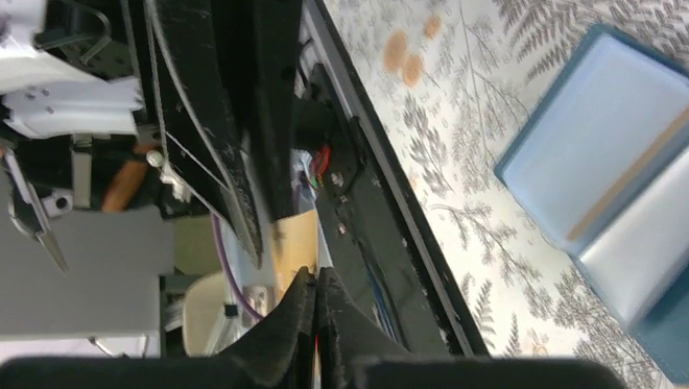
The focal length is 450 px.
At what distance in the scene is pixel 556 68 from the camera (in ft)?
0.914

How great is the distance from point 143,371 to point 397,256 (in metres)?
0.381

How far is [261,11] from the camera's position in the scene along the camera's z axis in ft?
0.580

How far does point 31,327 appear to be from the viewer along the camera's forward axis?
1.992 meters

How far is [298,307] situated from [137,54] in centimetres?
15.3

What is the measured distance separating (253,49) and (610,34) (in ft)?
0.610

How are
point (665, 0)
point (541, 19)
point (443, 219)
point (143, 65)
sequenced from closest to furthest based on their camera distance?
point (143, 65)
point (665, 0)
point (541, 19)
point (443, 219)

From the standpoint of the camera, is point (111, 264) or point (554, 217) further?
point (111, 264)

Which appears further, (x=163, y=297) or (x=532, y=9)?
(x=163, y=297)

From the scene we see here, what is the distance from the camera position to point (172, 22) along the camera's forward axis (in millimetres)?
163

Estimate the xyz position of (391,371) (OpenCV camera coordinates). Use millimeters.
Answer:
(3, 13, 33)

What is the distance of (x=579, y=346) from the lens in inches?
9.73

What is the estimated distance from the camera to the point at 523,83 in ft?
0.982

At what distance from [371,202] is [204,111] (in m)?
0.287

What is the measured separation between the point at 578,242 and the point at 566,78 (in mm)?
91

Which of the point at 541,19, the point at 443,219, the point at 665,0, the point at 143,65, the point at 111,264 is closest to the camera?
the point at 143,65

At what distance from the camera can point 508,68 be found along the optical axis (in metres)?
0.313

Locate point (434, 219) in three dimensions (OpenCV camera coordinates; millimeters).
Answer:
(71, 20, 364)

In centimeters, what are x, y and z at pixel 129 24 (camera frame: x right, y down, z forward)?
(-9.0, -7.2, 18.8)

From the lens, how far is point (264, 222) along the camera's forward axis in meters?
0.212

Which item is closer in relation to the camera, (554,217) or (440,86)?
(554,217)

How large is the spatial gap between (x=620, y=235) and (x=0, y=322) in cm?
249.8

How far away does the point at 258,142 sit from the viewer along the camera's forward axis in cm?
20.4
